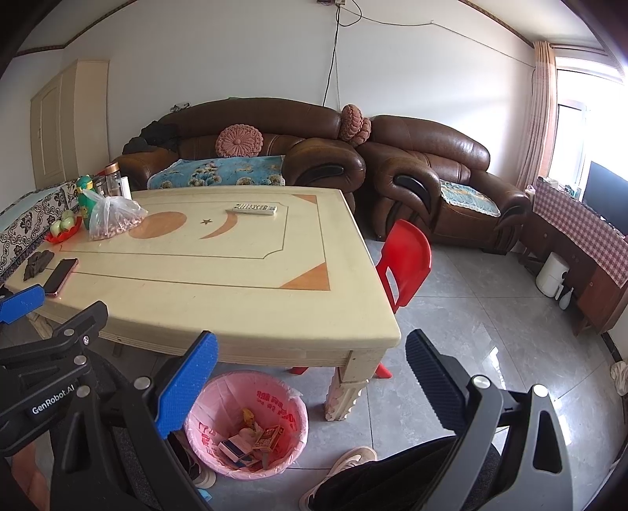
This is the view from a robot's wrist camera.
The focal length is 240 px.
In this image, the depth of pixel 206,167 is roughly one hundred thirty-nine centimetres.
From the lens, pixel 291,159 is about one hundred thirty-four centimetres away.
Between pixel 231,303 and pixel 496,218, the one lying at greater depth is pixel 496,218.
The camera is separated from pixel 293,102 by one hundred sixty-nine centimetres.
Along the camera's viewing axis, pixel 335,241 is sixty-four centimetres out.
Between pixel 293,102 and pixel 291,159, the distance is eighty-two centimetres.
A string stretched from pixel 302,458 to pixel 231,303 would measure fifty-two centimetres.
